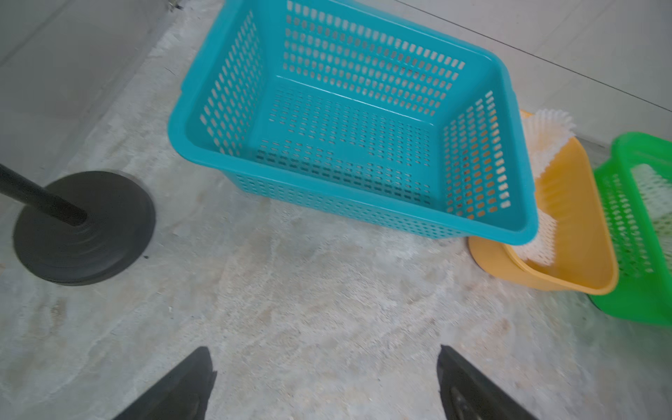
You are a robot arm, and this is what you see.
Prompt: Which is closer to the manipulator's fingertips, the blue basket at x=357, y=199 or the black stand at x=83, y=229? Tell me briefly.
Response: It's the blue basket that's closer.

